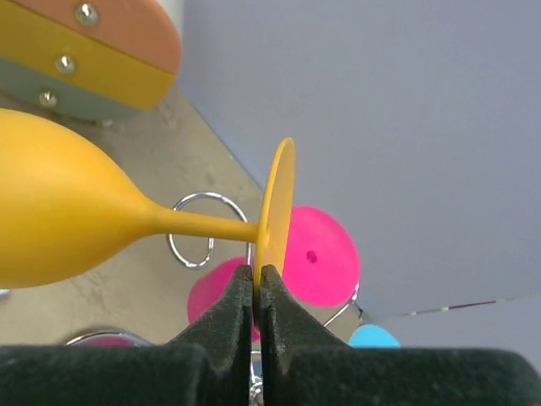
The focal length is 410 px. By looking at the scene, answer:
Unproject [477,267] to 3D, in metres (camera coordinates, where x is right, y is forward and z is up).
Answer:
(0.326, 0.646, -0.101)

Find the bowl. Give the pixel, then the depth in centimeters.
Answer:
[13,221], 14.5 centimeters

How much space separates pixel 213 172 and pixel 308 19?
0.277 metres

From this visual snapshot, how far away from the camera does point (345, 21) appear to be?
532mm

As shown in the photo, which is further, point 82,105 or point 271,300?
point 82,105

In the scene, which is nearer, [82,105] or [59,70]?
[59,70]

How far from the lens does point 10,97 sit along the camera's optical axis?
516mm

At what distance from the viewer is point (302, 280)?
27.7 cm

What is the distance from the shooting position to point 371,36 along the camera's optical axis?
52.8 cm

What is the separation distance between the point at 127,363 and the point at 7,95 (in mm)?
601

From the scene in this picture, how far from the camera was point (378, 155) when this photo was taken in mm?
618

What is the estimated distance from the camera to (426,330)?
711mm

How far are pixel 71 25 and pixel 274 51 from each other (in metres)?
0.287

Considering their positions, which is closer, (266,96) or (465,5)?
(465,5)

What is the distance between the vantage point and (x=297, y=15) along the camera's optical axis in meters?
0.556

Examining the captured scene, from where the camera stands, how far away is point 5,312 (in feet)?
1.426

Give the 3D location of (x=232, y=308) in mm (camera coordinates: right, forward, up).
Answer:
(-9, 99, -26)

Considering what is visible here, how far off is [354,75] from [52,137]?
47.5 centimetres
